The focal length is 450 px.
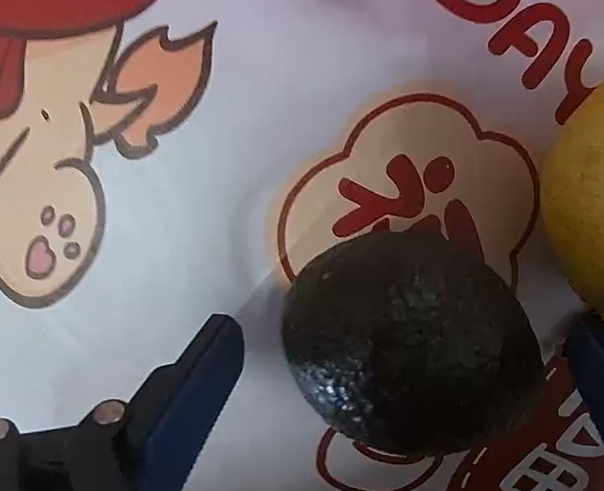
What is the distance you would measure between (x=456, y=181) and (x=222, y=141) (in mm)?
73

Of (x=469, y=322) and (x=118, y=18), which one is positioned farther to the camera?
(x=118, y=18)

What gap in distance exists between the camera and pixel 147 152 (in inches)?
5.31

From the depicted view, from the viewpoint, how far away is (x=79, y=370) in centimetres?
14.9

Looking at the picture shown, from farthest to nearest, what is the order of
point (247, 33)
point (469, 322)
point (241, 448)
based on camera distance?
point (241, 448) > point (247, 33) > point (469, 322)

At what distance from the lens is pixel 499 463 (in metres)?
0.145

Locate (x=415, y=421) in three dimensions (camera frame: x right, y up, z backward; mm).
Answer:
(24, -41, -96)

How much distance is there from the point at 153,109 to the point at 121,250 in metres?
0.046

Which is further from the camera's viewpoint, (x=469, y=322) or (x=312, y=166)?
(x=312, y=166)

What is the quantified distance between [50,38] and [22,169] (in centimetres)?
4.7

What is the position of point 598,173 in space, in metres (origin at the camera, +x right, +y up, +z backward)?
(0.070, 0.016, -0.089)

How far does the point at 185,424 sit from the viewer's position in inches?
3.56

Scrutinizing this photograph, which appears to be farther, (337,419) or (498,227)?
(498,227)

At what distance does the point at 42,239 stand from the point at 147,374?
59mm

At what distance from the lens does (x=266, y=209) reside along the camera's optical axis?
5.32 inches

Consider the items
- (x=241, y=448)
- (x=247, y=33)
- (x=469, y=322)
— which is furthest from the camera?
(x=241, y=448)

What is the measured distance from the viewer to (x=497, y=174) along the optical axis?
0.422 feet

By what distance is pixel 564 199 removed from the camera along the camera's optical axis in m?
0.099

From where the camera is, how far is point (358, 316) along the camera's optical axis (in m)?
0.095

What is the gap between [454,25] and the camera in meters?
0.122

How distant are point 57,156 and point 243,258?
0.075m

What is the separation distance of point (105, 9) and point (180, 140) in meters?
0.056

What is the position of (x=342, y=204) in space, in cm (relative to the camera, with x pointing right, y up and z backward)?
(1.2, 1.2, -13.3)
